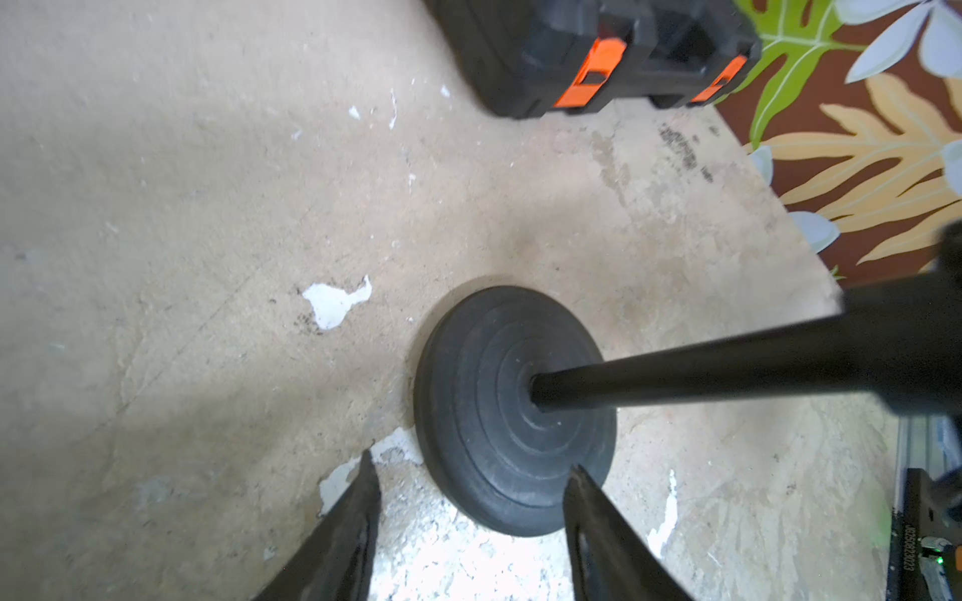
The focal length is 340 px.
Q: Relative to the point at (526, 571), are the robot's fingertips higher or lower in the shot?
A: Higher.
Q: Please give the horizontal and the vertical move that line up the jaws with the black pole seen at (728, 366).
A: Right: 62 mm, then up: 36 mm.
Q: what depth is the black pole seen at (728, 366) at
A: 84 mm.
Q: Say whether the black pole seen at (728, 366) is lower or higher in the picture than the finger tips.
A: Higher.
